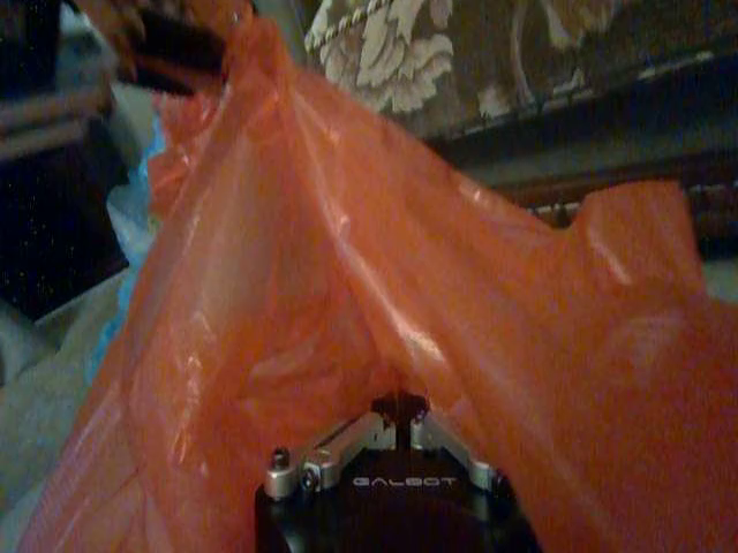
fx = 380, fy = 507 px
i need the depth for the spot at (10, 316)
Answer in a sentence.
Seen from the camera, the spot at (10, 316) lies at a depth of 1.223 meters.
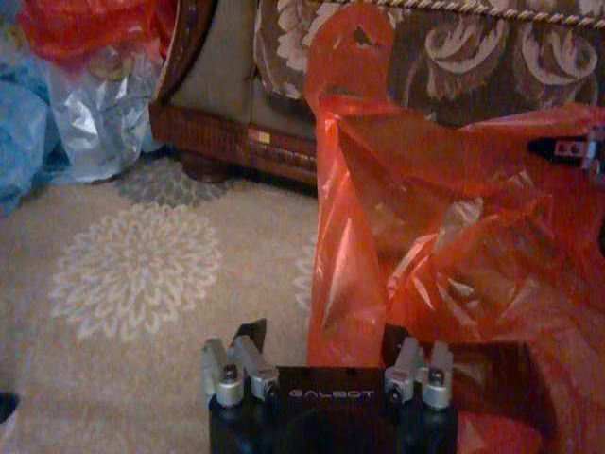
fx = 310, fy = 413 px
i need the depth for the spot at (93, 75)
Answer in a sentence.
Seen from the camera, the spot at (93, 75) lies at a depth of 0.764 meters.
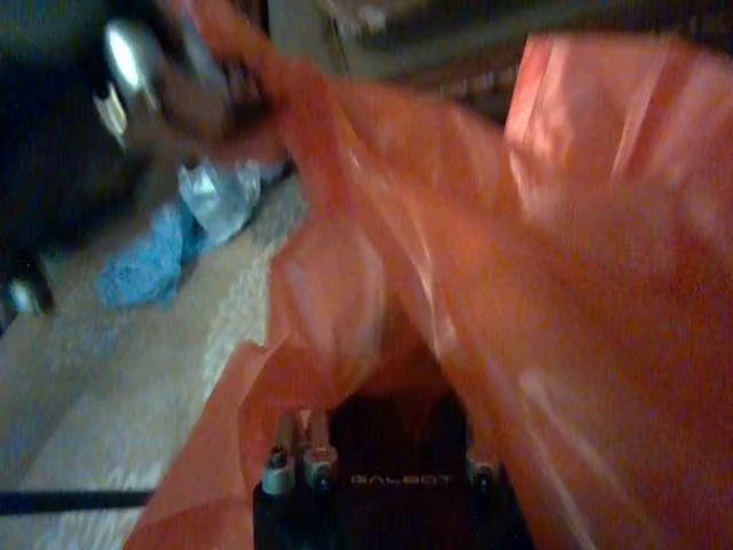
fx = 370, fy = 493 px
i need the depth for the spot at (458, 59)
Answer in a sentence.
Seen from the camera, the spot at (458, 59) lies at a depth of 0.586 meters.
